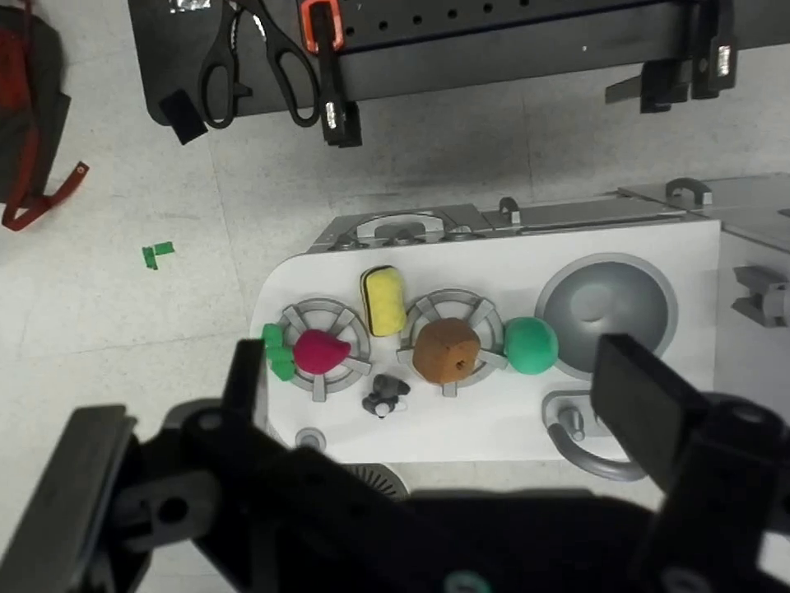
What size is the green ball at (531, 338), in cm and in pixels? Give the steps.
Actual size ≈ 6.9 cm
Edges: (531, 317), (531, 374)
Size in pixels = 374 − 317 = 57 px
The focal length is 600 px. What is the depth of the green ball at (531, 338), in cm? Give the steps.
Depth = focal length × actual size ÷ size in pixels = 600 × 6.9 ÷ 57 = 72.6 cm
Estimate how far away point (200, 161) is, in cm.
122.9
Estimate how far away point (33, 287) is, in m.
1.367
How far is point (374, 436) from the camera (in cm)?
85.6
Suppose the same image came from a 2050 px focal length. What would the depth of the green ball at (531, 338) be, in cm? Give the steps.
Depth = focal length × actual size ÷ size in pixels = 2050 × 6.9 ÷ 57 = 248.2 cm
